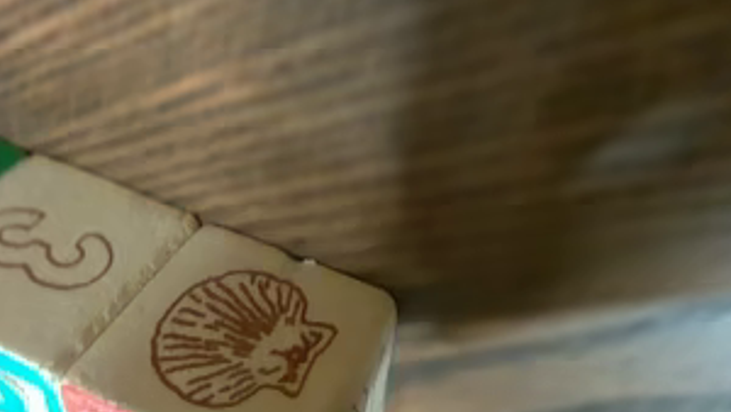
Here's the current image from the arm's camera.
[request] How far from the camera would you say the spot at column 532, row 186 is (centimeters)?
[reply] 8.3 centimeters
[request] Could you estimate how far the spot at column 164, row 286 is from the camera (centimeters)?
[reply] 10.2 centimeters
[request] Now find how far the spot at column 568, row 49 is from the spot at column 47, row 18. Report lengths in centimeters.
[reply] 6.6 centimeters
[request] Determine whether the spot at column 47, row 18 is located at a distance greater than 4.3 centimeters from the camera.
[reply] yes
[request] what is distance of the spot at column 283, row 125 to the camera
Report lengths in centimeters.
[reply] 9.2 centimeters
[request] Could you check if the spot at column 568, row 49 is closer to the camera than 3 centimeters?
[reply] no
